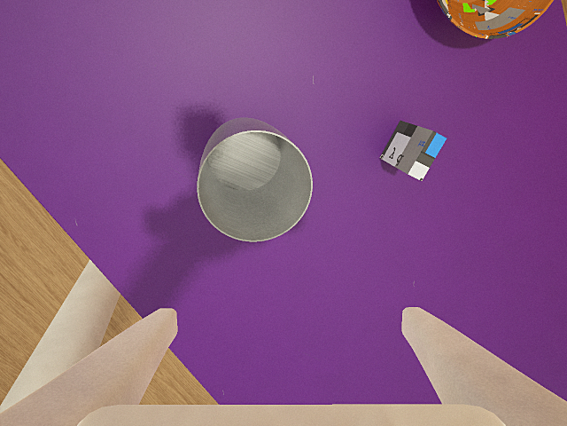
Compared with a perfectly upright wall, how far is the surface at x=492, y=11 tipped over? 37°
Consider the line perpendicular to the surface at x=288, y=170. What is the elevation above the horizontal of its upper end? 4°
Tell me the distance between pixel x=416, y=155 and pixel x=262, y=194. 6.4 inches
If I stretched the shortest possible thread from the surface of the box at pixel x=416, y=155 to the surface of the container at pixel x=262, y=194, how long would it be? 4.3 inches
